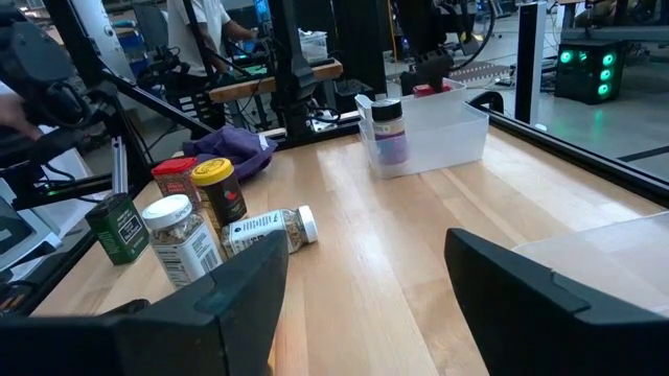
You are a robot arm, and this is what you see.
**Question:** How much is the width of the yellow-lidded jar at column 212, row 175? Measure in inches.
**Answer:** 1.8 inches

**Question:** Which is farther away in this picture, the yellow-lidded jar at column 212, row 175 or the red-capped container at column 170, row 172?
**Answer:** the red-capped container

**Question:** So how far is the yellow-lidded jar at column 212, row 175 from the red-capped container at column 170, row 172? Measure in inches.
**Answer:** 7.2 inches

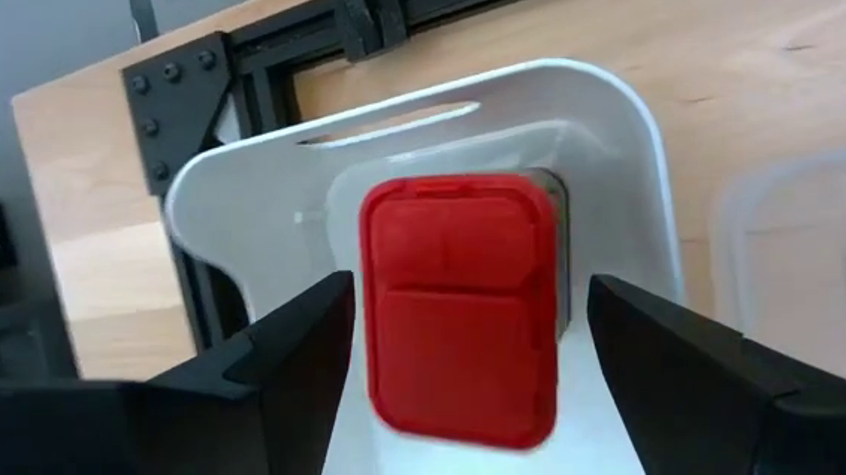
**Question:** How much is the width of the red lid at column 459, row 230? Measure in inches.
**Answer:** 1.9 inches

